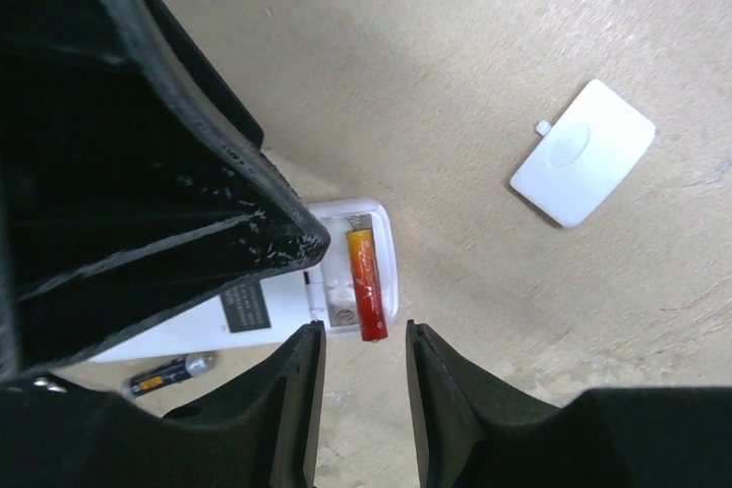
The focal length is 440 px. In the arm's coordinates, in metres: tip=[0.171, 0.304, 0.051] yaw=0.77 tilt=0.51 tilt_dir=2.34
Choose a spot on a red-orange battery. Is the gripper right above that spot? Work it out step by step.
Red-orange battery: at (359, 238)
Spot straight below the gripper: (366, 304)
Gap right in the image: about -0.003 m
Gap up in the image: about 0.025 m
Image right, in the arm's axes = (cos(yaw), sin(yaw)) = (cos(0.77), sin(0.77)) = (0.718, 0.696)
Image up, in the arm's axes = (-sin(yaw), cos(yaw)) = (-0.696, 0.718)
Move = gap right * image right + gap up * image up = -0.003 * (0.718, 0.696) + 0.025 * (-0.696, 0.718) = (-0.020, 0.016) m
Goal = tip + move = (0.171, 0.304) + (-0.020, 0.016) = (0.151, 0.320) m
Distance to move = sqrt((-0.020)^2 + 0.016^2) = 0.026 m
Lined up (within 0.02 m)? 0.026 >= 0.02, so no
